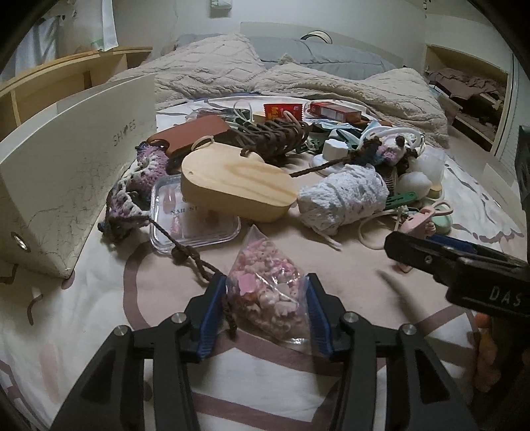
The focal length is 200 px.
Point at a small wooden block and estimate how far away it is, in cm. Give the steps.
Pixel: (225, 181)
Opposite edges: (181, 168), (297, 196)
Size in pixels = sqrt((297 - 181)^2 + (196 - 168)^2) = 119 px
Real size ≈ 8.8 cm
Distance from the camera = focal length * real size / size in pixels = 200 * 8.8 / 119 = 14.8 cm
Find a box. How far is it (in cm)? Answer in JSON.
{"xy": [115, 117], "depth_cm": 16.0}
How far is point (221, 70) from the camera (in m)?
0.536
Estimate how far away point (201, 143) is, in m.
0.199
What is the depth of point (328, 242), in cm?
15.0
